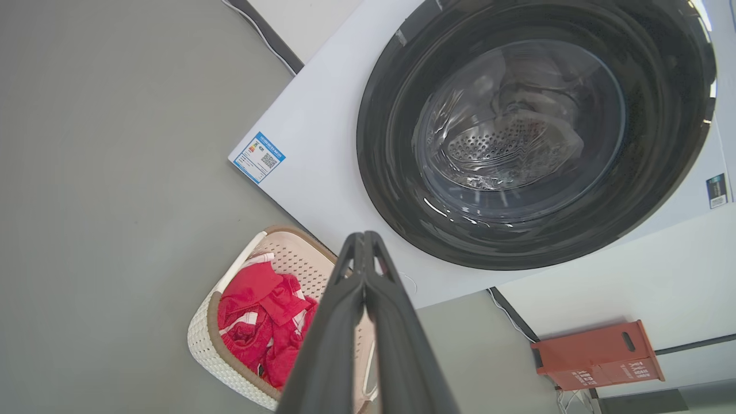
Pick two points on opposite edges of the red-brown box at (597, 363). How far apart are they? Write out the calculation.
True size ≈ 32.9 cm
Endpoints: (592, 329), (601, 386)
Apparent size = √((601 − 592)² + (386 − 329)²) = 58 px
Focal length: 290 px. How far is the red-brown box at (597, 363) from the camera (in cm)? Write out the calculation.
Distance = focal length × true size ÷ apparent size = 290 × 32.9 ÷ 58 = 164.5 cm
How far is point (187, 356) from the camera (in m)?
0.436
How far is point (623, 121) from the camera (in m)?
0.396
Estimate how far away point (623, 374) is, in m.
1.493
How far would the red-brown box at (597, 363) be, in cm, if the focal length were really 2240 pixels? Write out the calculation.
Distance = focal length × true size ÷ apparent size = 2240 × 32.9 ÷ 58 = 1270.6 cm
